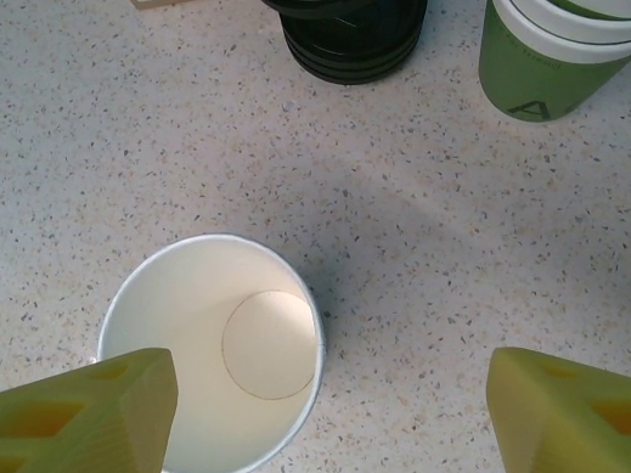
For the fingers to line up with the mint-green cup at [536, 74], the hand should shift 10 centimetres to the right.
Aiming the end effector at the mint-green cup at [536, 74] requires, in the camera image, a move up.
Looking down the gripper's axis, the fingertips are behind the mint-green cup at [536, 74] by 16 centimetres.
